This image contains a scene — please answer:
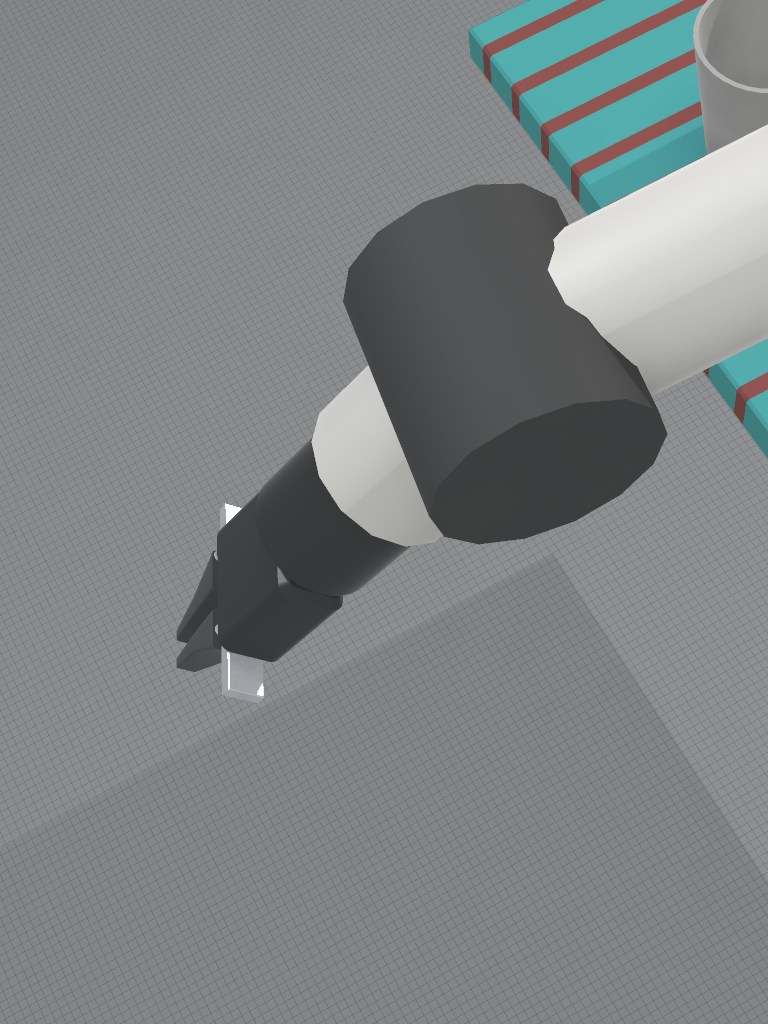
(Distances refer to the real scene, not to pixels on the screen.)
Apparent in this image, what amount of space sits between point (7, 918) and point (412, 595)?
0.521 m

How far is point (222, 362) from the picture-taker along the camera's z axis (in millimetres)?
2100

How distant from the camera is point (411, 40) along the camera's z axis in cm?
228.4

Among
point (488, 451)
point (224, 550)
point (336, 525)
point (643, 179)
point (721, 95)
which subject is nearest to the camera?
point (488, 451)

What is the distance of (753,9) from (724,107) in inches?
2.74

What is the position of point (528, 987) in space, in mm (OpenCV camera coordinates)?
(136, 448, 1754)

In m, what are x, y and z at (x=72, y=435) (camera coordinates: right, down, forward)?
(-0.347, -0.085, 2.076)

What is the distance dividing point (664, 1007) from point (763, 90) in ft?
3.242

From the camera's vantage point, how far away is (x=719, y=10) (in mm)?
1076

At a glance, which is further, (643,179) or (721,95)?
(643,179)

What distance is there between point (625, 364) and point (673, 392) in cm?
145.8

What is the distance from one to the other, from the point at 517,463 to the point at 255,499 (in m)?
0.165

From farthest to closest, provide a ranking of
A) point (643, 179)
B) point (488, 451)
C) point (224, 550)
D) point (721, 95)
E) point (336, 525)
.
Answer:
point (643, 179), point (721, 95), point (224, 550), point (336, 525), point (488, 451)

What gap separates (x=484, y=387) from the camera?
57.6 centimetres

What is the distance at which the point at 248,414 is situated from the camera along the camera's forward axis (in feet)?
6.779

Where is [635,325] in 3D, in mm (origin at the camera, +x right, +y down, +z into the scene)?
(80, -59, 591)

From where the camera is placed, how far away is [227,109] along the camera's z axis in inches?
89.09

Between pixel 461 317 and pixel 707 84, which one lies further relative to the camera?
pixel 707 84

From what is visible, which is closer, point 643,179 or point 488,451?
point 488,451

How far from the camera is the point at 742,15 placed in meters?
1.089

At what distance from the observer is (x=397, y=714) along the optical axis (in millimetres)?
1890

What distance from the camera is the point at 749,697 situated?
1862 mm

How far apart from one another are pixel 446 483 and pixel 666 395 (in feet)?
4.839
